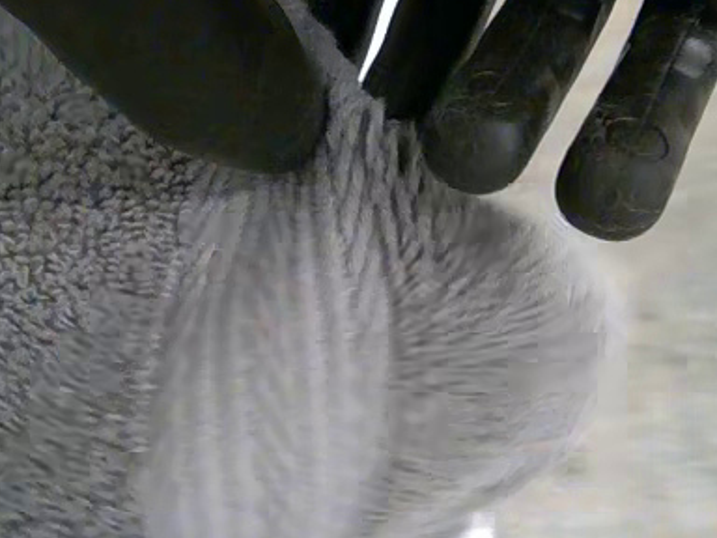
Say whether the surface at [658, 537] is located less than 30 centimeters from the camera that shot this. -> Nope.
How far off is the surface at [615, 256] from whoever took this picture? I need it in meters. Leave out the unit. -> 0.608
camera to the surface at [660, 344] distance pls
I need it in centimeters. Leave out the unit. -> 57.8
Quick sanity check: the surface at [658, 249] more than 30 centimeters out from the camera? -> Yep.
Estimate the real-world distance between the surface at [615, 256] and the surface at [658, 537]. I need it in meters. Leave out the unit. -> 0.220
